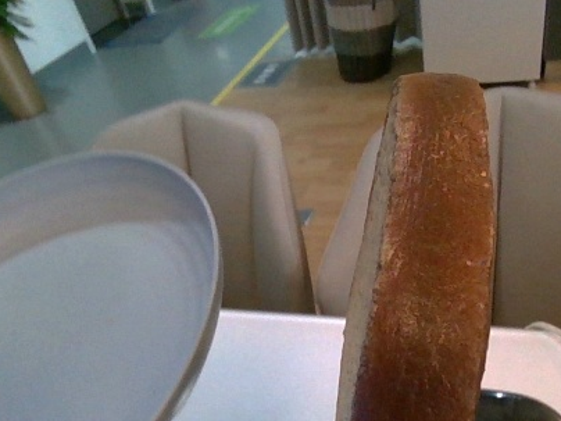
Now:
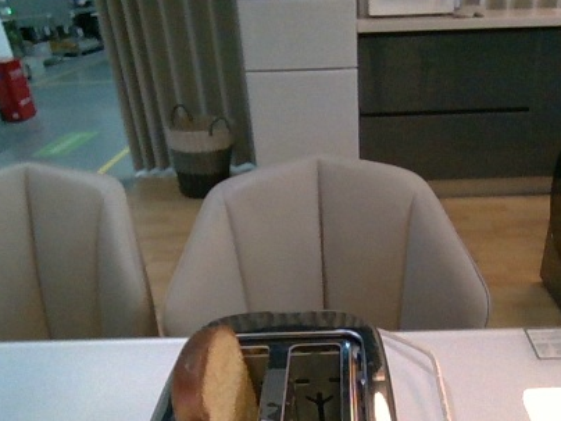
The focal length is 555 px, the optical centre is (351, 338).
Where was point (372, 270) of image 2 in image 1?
[559, 237]
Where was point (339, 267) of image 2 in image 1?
[517, 231]
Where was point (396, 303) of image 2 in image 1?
out of view
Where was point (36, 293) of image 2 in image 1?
hidden
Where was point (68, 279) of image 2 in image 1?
[225, 228]
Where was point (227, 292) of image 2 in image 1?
hidden
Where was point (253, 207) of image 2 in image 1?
hidden
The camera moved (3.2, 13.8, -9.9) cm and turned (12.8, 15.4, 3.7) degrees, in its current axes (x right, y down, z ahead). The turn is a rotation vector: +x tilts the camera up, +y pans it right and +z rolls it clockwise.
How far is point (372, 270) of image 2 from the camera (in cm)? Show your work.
Same point in image 1: (559, 237)
Lens distortion: small
Corrected for the turn = (559, 237) rotated by (-12.8, -15.4, -3.7) degrees = (396, 357)
Disparity in y = 357 - 270 = 87 px
Pixels from centre = 357 - 338 = 19 px
Depth = (focal length * move down - pixels from centre * move ahead) / disparity = (555 * 13.8 - 19 * (-9.9)) / 87 = (7659 - (-188.1)) / 87 = 7847.1 / 87 = 90.2 cm
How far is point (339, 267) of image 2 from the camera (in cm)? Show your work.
Same point in image 1: (517, 231)
Lens distortion: small
Corrected for the turn = (517, 231) rotated by (-12.8, -15.4, -3.7) degrees = (358, 354)
Disparity in y = 354 - 267 = 87 px
Pixels from centre = 354 - 338 = 16 px
Depth = (focal length * move down - pixels from centre * move ahead) / disparity = (555 * 13.8 - 16 * (-9.9)) / 87 = (7659 - (-158.4)) / 87 = 7817.4 / 87 = 89.9 cm
